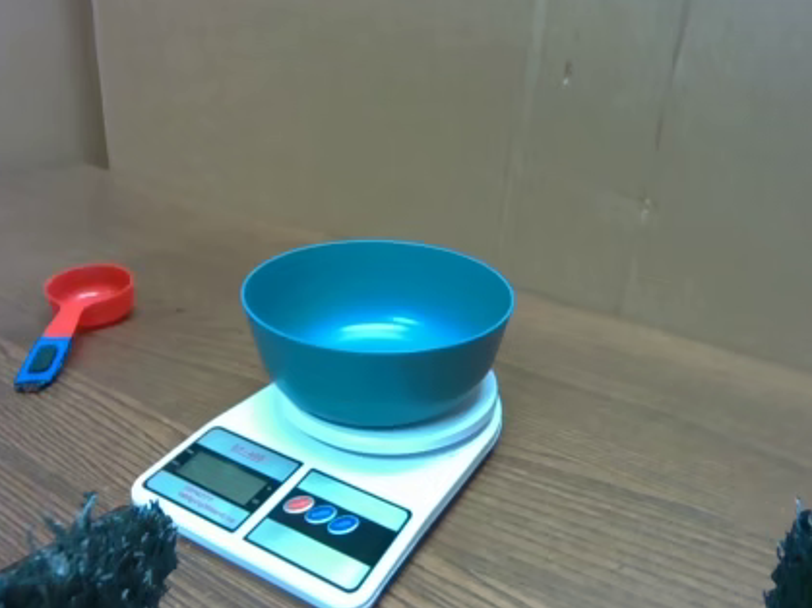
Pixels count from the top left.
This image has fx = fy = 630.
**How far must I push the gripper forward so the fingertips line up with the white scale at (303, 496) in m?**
The axial distance from the jaws to the white scale is 0.19 m.

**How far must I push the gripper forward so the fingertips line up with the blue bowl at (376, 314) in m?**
The axial distance from the jaws to the blue bowl is 0.36 m.

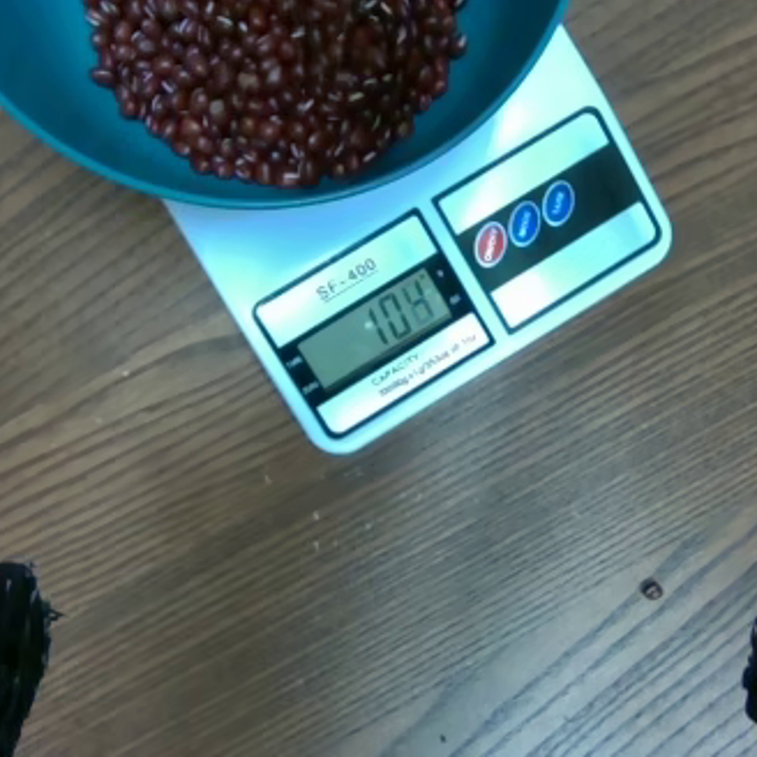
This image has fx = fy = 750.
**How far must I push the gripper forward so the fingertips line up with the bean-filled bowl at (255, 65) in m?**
The axial distance from the jaws to the bean-filled bowl is 0.17 m.

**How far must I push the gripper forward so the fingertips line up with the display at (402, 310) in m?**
The axial distance from the jaws to the display at (402, 310) is 0.17 m.

